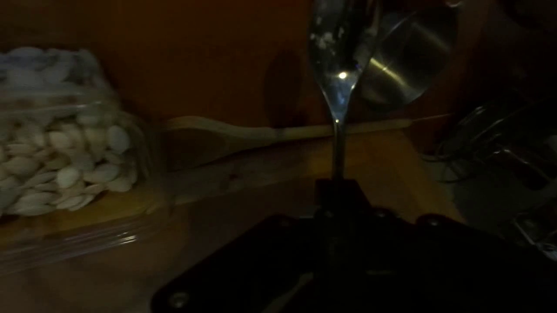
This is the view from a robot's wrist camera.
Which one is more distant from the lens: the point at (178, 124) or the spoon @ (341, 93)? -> The point at (178, 124)
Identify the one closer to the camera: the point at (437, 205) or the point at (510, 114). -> The point at (437, 205)
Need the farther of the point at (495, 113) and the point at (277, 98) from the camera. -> The point at (495, 113)
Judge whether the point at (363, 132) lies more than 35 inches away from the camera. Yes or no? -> No
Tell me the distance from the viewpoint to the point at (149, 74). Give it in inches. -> 8 inches
